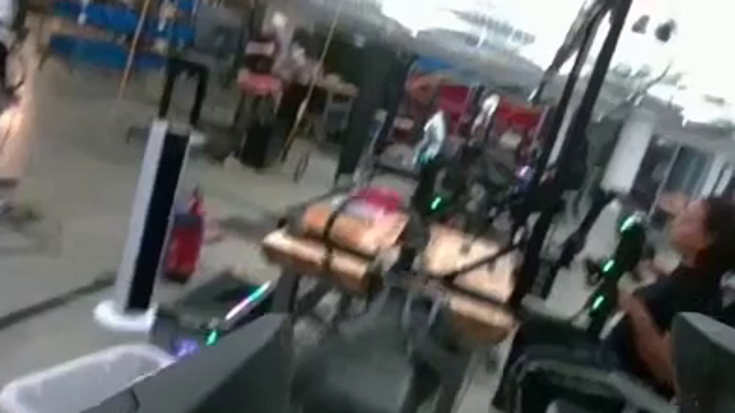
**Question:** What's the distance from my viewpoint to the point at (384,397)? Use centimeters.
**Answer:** 27.8 cm

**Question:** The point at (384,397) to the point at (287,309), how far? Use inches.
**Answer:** 65.7 in

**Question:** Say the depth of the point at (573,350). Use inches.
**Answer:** 71.2 in

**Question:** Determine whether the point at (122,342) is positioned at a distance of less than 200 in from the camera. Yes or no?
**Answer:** yes

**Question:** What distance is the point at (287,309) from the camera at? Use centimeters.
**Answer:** 191.2 cm

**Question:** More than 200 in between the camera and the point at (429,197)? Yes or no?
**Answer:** no

